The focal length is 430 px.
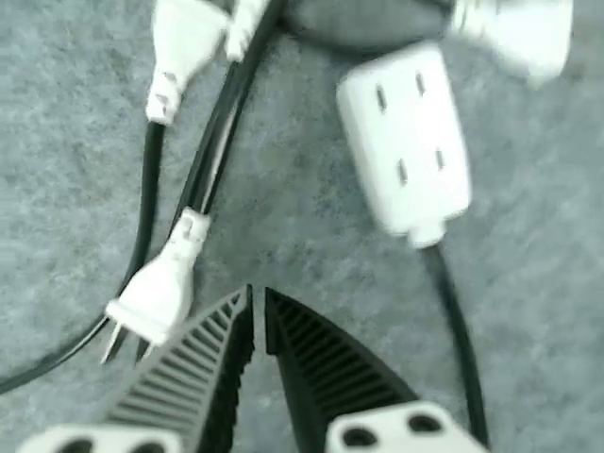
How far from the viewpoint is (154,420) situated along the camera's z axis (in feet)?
0.238

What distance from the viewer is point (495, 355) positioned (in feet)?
0.428

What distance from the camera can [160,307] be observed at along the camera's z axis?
0.109 m

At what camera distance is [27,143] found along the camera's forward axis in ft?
0.389

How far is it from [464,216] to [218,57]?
0.272ft

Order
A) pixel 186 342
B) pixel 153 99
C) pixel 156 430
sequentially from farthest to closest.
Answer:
pixel 153 99, pixel 186 342, pixel 156 430

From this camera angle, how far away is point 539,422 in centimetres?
13.4

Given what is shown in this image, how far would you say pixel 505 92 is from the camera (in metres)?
0.120

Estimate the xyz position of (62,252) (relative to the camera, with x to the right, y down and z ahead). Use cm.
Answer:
(-6.4, 0.8, 12.1)

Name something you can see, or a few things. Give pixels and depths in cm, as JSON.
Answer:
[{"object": "loose plug", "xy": [152, 302], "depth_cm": 10.9}]

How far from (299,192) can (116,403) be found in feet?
0.228

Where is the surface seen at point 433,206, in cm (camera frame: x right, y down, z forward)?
(3.8, -0.4, 11.5)

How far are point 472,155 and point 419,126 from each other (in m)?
0.020

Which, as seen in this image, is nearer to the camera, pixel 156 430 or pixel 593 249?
pixel 156 430

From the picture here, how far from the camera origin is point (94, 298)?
12.2 centimetres

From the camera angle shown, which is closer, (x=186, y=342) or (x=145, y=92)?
(x=186, y=342)

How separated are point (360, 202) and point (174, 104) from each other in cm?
5.9

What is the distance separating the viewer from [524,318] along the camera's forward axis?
5.10 inches
